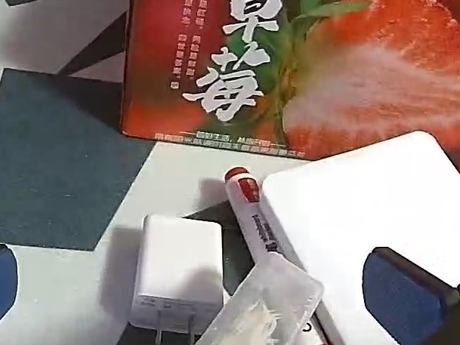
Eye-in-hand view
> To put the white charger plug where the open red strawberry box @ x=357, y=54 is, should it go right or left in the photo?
right
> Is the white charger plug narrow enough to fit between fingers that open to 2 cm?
no
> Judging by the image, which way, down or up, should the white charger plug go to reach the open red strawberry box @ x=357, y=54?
up
